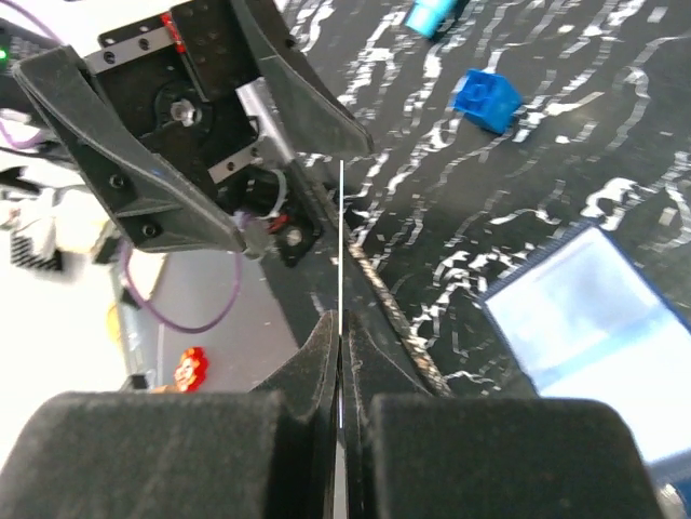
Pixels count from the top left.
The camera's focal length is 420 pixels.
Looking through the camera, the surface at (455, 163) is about fifteen inches away.
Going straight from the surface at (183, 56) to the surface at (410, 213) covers nine inches.
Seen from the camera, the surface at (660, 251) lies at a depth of ten inches.
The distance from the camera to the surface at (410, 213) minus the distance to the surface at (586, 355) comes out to five inches.
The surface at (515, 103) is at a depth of thirteen inches.
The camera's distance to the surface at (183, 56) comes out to nine inches.
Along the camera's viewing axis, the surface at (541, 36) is thirteen inches out.
